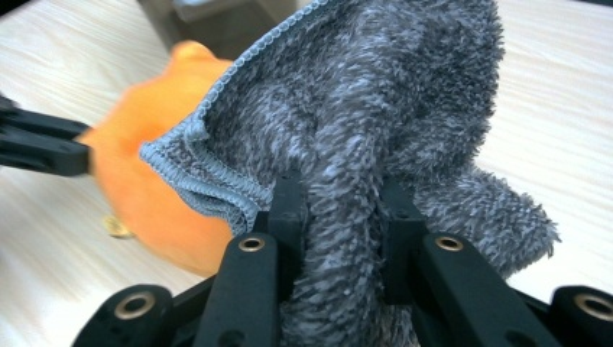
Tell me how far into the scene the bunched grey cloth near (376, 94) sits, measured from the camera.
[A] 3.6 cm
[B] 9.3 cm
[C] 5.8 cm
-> B
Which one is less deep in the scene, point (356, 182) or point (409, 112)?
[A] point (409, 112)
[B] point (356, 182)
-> B
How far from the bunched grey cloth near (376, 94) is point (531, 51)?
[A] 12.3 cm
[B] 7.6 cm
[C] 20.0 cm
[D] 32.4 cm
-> D
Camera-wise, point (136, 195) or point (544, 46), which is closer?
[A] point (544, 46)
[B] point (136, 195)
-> B
